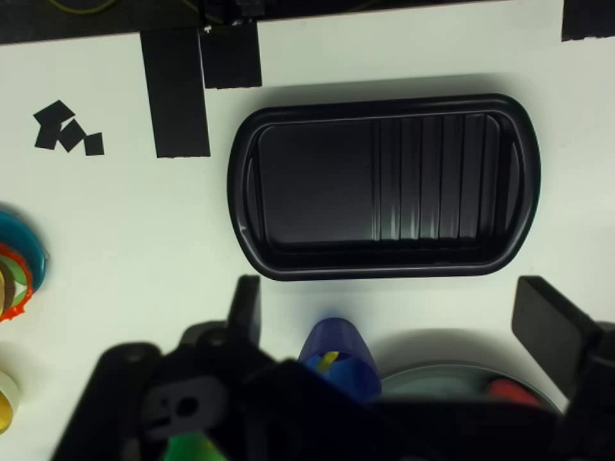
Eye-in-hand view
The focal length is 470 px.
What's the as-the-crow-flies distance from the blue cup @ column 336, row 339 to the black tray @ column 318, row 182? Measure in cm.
14.0
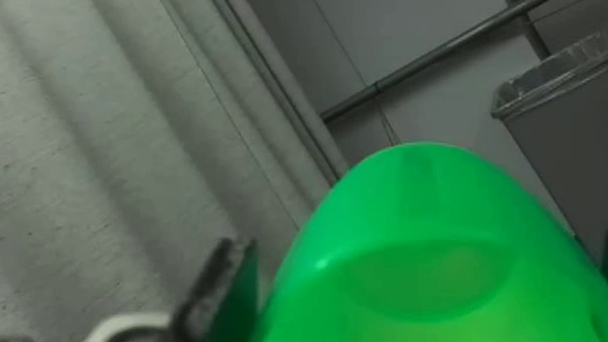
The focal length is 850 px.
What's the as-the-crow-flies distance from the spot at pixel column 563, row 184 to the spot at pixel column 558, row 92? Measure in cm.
27.2
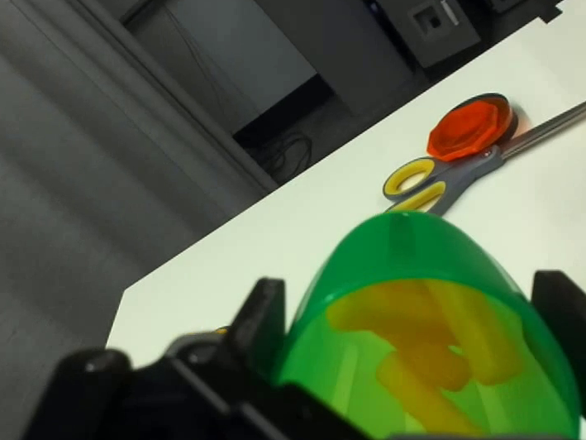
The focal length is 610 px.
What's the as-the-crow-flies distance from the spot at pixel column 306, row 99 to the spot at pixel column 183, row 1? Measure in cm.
74.3
